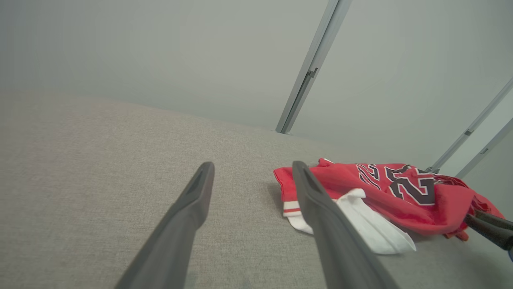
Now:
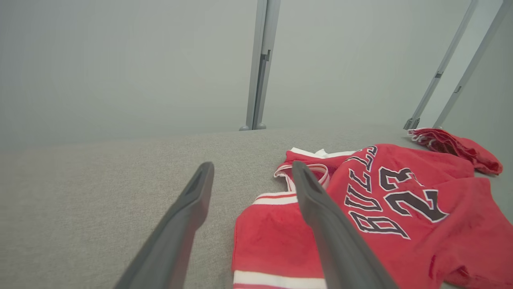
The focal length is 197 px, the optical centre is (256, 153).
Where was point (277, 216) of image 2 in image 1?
hidden
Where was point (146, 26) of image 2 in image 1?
[219, 22]
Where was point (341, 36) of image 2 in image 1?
[385, 72]
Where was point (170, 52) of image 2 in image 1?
[232, 49]
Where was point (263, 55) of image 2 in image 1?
[309, 71]
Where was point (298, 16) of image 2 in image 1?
[351, 45]
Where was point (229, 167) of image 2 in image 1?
[269, 158]
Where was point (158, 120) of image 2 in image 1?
[202, 105]
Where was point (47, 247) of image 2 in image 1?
[128, 175]
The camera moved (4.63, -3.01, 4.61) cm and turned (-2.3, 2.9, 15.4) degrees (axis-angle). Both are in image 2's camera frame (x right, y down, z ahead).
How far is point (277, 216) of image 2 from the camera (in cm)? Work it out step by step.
Same point in image 1: hidden, so can't triangulate
Depth ~ 18.6 cm
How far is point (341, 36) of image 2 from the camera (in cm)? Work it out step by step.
Same point in image 1: (385, 72)
Lens distortion: small
Without the rotation = (385, 72) rotated by (2.3, -2.9, -15.4) degrees = (347, 35)
Parallax in x = 347 - 341 = 6 px, too small to triangulate
Depth ~ 71.5 cm
